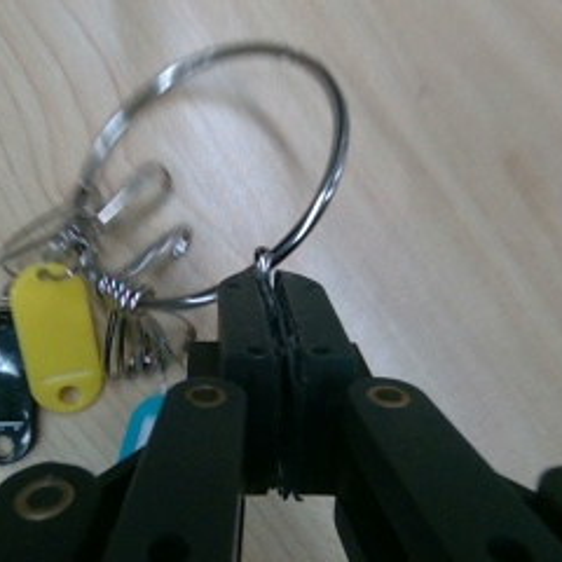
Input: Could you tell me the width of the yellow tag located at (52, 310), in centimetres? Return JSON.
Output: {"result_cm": 2.1}
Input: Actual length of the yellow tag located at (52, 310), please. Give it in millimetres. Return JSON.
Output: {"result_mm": 43}
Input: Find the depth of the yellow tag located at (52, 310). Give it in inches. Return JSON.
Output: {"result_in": 5.8}
